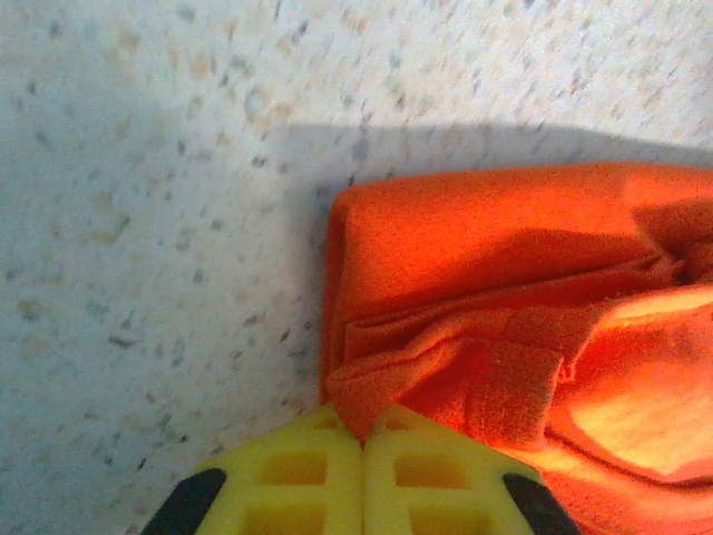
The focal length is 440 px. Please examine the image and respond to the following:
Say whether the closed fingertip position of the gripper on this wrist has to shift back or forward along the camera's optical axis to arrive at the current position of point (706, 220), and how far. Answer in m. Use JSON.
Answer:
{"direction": "forward", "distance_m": 0.036}

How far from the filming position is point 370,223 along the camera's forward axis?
8.5 centimetres

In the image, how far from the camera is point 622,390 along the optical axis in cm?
10.0

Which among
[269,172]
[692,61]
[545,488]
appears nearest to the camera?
[545,488]

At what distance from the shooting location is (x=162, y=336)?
0.254 feet

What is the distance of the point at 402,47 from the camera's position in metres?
0.092

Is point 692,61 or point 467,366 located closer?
point 467,366

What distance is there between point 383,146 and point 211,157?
1.45 inches

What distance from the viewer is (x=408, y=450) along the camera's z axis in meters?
0.070

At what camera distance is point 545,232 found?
0.104 m

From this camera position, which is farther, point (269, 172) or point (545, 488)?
point (269, 172)

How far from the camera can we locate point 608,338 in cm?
10.2

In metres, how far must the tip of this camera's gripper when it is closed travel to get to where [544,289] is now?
0.053

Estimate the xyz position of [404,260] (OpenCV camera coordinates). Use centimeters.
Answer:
(1.0, -0.1, 8.9)

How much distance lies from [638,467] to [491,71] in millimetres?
105

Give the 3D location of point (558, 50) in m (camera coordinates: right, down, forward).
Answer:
(0.055, -0.059, 0.117)

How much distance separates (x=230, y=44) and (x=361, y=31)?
27 millimetres

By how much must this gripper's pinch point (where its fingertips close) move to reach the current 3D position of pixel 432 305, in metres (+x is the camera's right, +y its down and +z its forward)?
(0.015, -0.026, 0.000)

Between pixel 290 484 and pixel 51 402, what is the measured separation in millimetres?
41

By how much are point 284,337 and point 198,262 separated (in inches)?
0.93

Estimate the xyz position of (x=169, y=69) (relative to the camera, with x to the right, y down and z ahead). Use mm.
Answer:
(-31, -32, 70)

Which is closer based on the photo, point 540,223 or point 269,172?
point 269,172

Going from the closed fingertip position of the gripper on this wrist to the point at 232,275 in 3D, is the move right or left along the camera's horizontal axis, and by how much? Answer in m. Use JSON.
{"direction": "left", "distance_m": 0.025}

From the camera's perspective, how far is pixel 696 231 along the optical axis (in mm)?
128

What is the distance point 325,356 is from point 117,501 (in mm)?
46

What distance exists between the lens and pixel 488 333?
3.65 inches

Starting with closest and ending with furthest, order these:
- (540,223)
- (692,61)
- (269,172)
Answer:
(269,172)
(540,223)
(692,61)
